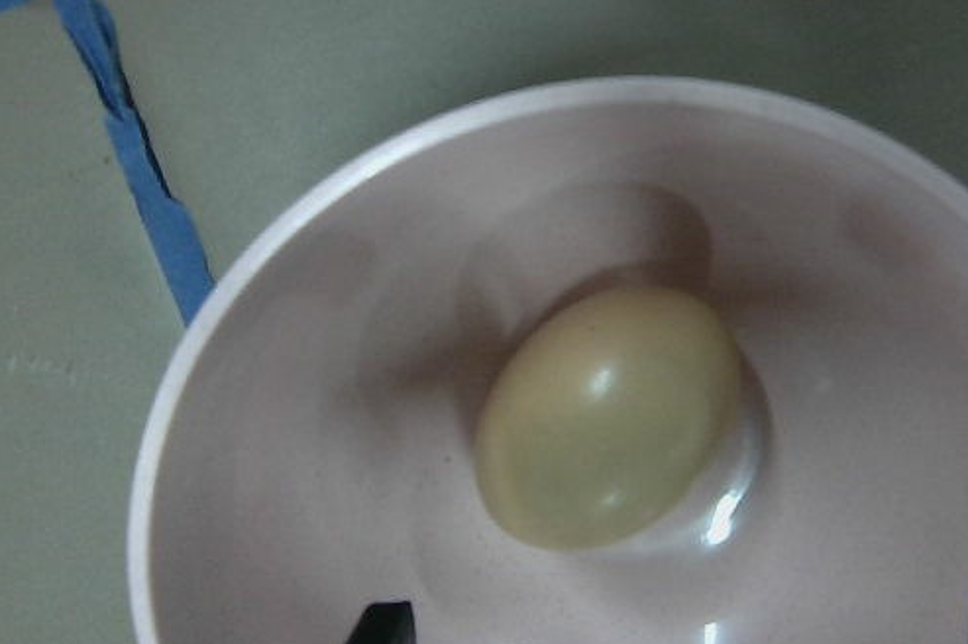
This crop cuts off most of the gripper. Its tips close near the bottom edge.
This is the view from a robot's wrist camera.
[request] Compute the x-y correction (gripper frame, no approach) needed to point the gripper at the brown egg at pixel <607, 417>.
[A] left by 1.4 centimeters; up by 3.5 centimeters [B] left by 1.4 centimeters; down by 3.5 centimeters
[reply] A
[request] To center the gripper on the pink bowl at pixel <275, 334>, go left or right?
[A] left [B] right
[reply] A
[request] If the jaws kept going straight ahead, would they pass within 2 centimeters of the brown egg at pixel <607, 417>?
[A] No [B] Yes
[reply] A
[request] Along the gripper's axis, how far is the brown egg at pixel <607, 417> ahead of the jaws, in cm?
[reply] 0.7 centimeters
